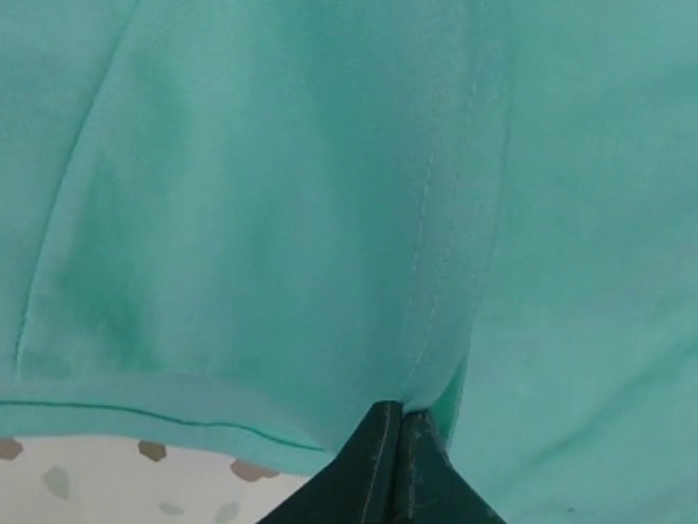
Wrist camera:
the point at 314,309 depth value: 21 cm
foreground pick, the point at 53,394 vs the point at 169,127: the point at 169,127
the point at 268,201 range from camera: 20 cm
